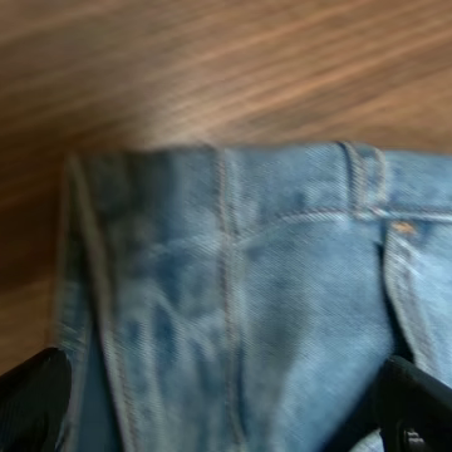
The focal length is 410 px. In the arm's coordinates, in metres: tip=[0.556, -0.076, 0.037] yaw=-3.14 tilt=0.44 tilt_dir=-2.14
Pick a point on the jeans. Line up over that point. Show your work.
Jeans: pixel (270, 265)
Spot straight below the gripper: (193, 319)
Offset right in the image ~ 0.027 m
Offset up in the image ~ 0.017 m
Image right, in the arm's axes = (cos(yaw), sin(yaw)) = (cos(-3.14), sin(-3.14)) = (-1.000, -0.002)
Image up, in the arm's axes = (-sin(yaw), cos(yaw)) = (0.002, -1.000)
Move = offset right * image right + offset up * image up = 0.027 * (-1.000, -0.002) + 0.017 * (0.002, -1.000) = (-0.027, -0.017) m
Target = tip + move = (0.556, -0.076) + (-0.027, -0.017) = (0.529, -0.093) m
Length of the move = sqrt((-0.027)**2 + (-0.017)**2) = 0.032 m
Lined up to begin with (within 0.02 m)? 0.032 >= 0.02, so no
